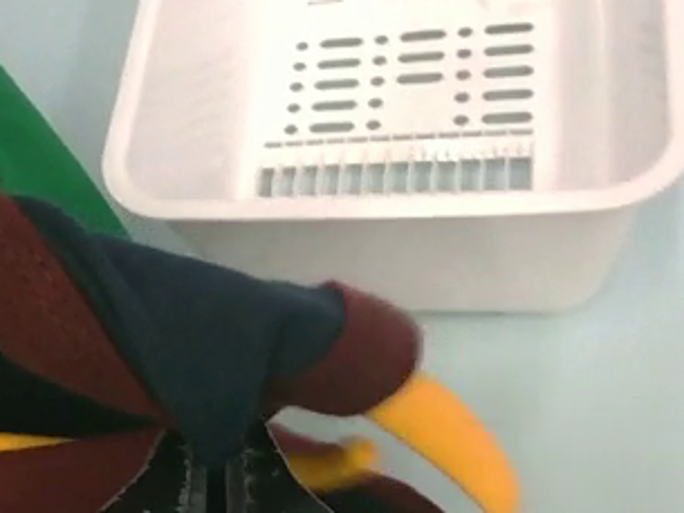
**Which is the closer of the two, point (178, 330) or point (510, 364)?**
Point (178, 330) sits closer.

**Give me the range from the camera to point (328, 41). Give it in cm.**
65.7 centimeters from the camera.

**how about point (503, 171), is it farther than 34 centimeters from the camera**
yep

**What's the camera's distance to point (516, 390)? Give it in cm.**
It's roughly 52.7 centimeters from the lens.

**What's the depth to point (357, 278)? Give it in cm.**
Point (357, 278) sits about 50.2 centimeters away.

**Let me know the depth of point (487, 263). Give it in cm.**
Looks like 46.8 centimeters.

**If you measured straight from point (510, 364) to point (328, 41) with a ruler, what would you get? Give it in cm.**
That's roughly 27.5 centimeters.

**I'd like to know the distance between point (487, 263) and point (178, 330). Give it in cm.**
Somewhere around 35.4 centimeters.

